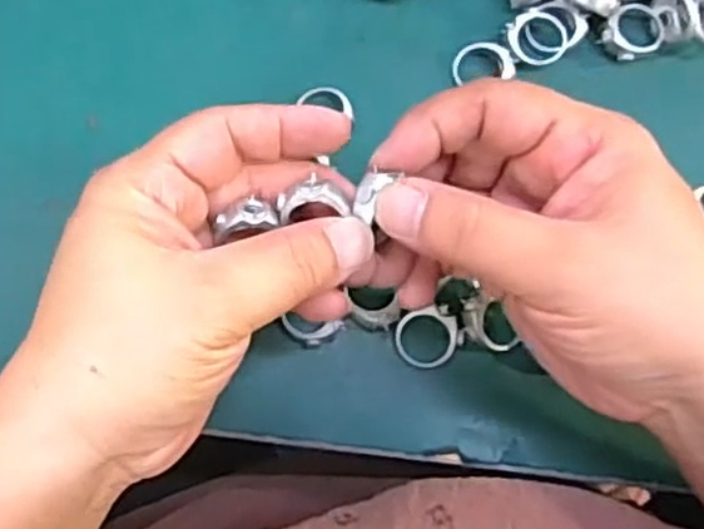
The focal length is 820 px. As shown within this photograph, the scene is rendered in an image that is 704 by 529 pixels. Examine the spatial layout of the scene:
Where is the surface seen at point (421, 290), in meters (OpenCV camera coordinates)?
(0.020, 0.007, 0.268)

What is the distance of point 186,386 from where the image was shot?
8.26 inches

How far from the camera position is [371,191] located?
0.794 ft

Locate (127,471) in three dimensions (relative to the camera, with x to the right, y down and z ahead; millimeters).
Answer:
(-64, 57, 228)

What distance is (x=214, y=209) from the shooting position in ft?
0.805

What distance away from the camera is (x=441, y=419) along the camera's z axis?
1.002ft

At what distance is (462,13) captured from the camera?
0.331 metres

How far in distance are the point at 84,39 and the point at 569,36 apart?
0.627ft

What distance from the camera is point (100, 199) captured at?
22.3 centimetres

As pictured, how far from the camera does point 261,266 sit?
8.77 inches

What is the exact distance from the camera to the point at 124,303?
0.683 ft

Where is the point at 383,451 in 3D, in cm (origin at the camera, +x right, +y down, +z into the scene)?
(0.9, 6.4, 30.3)

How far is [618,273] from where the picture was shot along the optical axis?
0.226m
